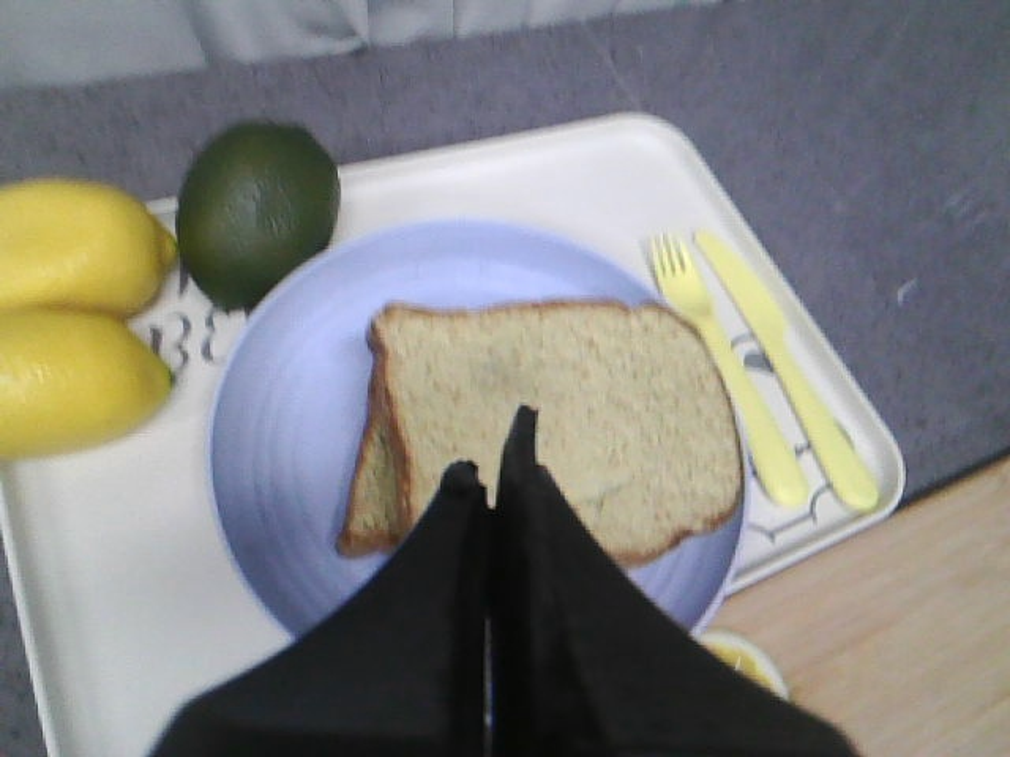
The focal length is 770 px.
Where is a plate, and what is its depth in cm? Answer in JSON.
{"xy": [292, 428], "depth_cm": 33.4}
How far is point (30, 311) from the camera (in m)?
0.28
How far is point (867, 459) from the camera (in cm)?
38.5
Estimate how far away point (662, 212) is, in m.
0.44
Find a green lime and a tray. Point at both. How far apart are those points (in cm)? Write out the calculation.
Green lime: pixel (256, 213), depth ≈ 31.3 cm
Tray: pixel (95, 552), depth ≈ 29.5 cm
Difference in the image plane ≈ 14.2 cm
Depth difference = 31.3 - 29.5 = 1.8 cm
Straight-line distance = √(difference in the image plane² + depth difference²) = √(14.2² + 1.8²) = 14.3 cm
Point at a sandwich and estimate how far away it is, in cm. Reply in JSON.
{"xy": [556, 423], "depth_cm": 29.2}
